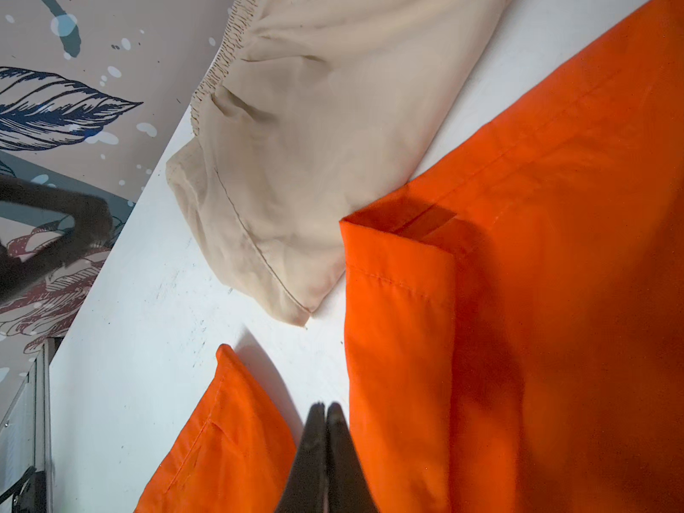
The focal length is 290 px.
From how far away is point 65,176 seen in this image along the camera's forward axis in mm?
393

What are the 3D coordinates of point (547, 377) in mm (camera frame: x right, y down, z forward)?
(80, 44, 118)

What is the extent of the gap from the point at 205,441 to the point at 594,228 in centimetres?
23.7

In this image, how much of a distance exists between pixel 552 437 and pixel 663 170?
0.332ft

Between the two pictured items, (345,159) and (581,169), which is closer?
(581,169)

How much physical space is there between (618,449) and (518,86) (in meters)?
0.155

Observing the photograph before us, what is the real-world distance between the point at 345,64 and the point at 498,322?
181 millimetres

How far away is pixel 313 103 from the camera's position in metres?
0.205

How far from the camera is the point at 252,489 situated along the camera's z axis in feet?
0.518

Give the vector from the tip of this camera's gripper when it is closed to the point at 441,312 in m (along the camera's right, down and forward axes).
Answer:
(0.049, -0.027, 0.031)

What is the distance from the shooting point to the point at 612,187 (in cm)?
12.1

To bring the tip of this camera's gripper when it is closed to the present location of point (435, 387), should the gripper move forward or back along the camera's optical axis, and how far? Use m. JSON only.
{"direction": "forward", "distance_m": 0.025}

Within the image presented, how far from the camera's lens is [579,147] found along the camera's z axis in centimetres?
13.2

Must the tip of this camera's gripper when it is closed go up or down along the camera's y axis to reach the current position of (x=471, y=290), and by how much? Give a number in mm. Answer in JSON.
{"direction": "up", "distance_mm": 34}

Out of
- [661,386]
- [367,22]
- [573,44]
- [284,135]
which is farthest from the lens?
[284,135]

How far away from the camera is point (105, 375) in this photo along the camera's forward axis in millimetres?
326

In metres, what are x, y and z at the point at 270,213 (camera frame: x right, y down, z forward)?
(-0.050, -0.029, 0.198)

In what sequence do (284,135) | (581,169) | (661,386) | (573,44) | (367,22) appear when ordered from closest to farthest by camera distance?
(661,386) → (581,169) → (573,44) → (367,22) → (284,135)

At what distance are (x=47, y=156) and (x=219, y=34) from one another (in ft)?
0.971

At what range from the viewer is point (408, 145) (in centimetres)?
16.4

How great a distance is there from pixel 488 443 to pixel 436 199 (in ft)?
0.351

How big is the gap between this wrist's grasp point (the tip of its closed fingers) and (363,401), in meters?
0.038

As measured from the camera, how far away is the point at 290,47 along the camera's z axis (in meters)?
0.228

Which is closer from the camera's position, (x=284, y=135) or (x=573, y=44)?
(x=573, y=44)

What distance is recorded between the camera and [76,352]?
0.390 meters

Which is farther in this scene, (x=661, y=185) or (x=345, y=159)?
(x=345, y=159)

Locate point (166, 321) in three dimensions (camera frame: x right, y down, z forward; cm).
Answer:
(-18.0, 6.2, 28.5)
